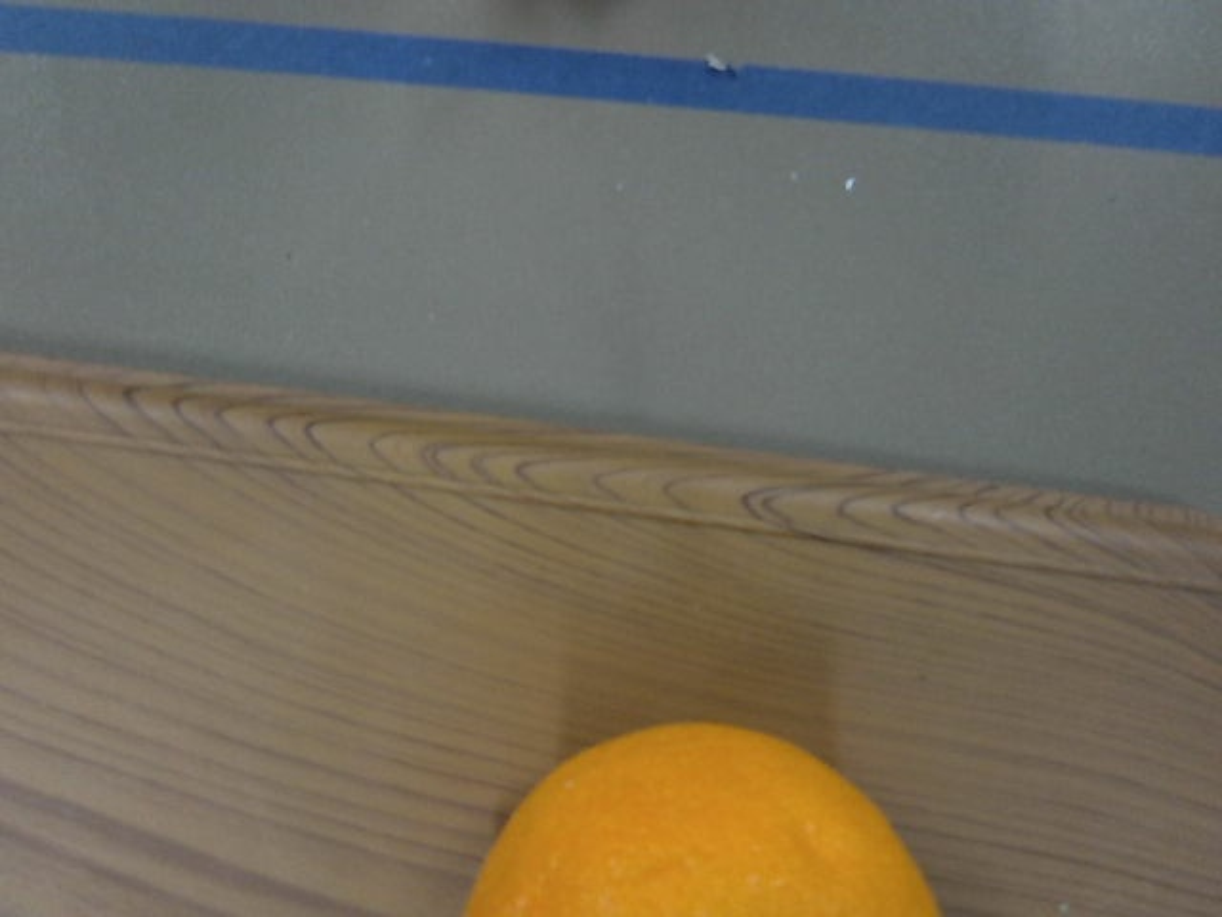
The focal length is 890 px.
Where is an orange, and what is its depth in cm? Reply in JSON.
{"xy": [684, 820], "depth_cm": 12.0}
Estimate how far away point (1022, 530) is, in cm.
16.5
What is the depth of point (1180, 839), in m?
0.162
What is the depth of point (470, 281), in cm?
17.9
